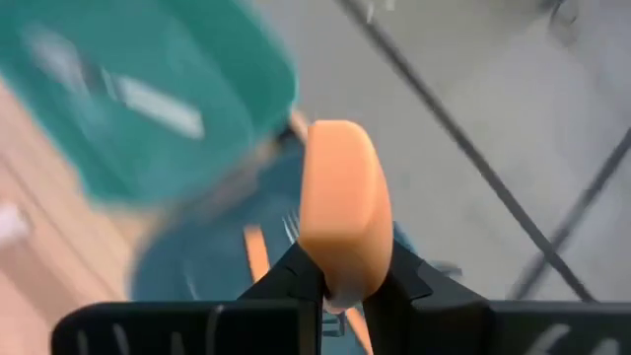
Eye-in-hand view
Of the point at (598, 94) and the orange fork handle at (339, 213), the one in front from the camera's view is the orange fork handle at (339, 213).
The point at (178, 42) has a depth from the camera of 36.4 cm.
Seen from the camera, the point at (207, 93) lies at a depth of 36.1 cm.
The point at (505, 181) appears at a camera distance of 157.7 cm.
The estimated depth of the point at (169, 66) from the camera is 35.7 cm.
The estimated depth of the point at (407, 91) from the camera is 153.2 cm.
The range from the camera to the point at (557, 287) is 151.7 cm.
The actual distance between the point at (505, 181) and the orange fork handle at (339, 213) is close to 179.3 cm.
